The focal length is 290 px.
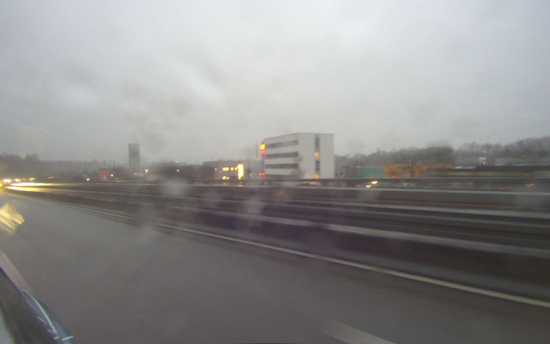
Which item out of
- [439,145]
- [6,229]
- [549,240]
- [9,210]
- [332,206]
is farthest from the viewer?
[439,145]

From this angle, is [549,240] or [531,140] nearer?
[549,240]

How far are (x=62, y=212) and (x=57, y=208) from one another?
8.31ft

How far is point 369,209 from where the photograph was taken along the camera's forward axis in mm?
6157

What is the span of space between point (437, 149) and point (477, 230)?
157ft

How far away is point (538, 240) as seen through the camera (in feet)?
12.6

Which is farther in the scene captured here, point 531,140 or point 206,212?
point 531,140

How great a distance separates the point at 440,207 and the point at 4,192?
170 feet

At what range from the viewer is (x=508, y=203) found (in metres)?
4.22

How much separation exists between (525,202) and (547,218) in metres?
0.52

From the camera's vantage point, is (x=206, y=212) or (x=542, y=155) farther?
(x=542, y=155)

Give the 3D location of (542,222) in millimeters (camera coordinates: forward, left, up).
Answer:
(4215, -4001, -734)

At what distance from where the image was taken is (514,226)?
4.06 m

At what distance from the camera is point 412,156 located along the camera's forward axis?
135 ft

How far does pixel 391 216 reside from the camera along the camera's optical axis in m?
5.25

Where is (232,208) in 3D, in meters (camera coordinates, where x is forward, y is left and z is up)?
(7.89, 1.05, -1.01)

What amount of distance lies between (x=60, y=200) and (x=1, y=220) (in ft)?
31.6

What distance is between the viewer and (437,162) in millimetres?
46109

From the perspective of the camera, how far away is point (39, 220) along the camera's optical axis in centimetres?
1020

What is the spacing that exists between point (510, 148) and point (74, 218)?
42.6 metres

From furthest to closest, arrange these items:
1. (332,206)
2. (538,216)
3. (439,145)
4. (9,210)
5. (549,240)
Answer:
(439,145), (9,210), (332,206), (538,216), (549,240)

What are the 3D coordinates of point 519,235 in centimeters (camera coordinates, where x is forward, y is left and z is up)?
(398, -347, -88)

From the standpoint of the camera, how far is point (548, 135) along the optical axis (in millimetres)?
30396
